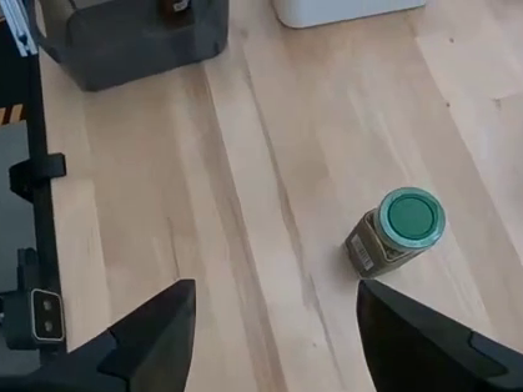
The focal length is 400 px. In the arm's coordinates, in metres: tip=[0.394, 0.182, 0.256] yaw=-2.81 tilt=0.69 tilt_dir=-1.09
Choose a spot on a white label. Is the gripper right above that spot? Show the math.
White label: at (367, 264)
Going straight down, the gripper lands at: (287, 339)
Gap right in the picture ≈ 0.068 m
Gap up in the picture ≈ 0.057 m
Picture right, in the arm's axes = (cos(yaw), sin(yaw)) = (cos(-2.81), sin(-2.81)) = (-0.946, -0.326)
Picture up, in the arm's axes = (-sin(yaw), cos(yaw)) = (0.326, -0.946)
Move = gap right · picture right + gap up · picture up = 0.068 · (-0.946, -0.326) + 0.057 · (0.326, -0.946) = (-0.046, -0.076) m
Goal = tip + move = (0.394, 0.182) + (-0.046, -0.076) = (0.348, 0.106) m
Length of the move = √((-0.046)² + (-0.076)²) = 0.089 m
Lined up (within 0.02 m)? 0.089 ≥ 0.02, so no
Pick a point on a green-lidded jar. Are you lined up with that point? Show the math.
Green-lidded jar: at (398, 230)
Going straight down, the gripper lands at: (287, 339)
Gap right in the picture ≈ 0.078 m
Gap up in the picture ≈ 0.065 m
Picture right, in the arm's axes = (cos(yaw), sin(yaw)) = (cos(-2.81), sin(-2.81)) = (-0.946, -0.326)
Picture up, in the arm's axes = (-sin(yaw), cos(yaw)) = (0.326, -0.946)
Move = gap right · picture right + gap up · picture up = 0.078 · (-0.946, -0.326) + 0.065 · (0.326, -0.946) = (-0.053, -0.087) m
Goal = tip + move = (0.394, 0.182) + (-0.053, -0.087) = (0.341, 0.095) m
Length of the move = √((-0.053)² + (-0.087)²) = 0.102 m
Lined up (within 0.02 m)? 0.102 ≥ 0.02, so no
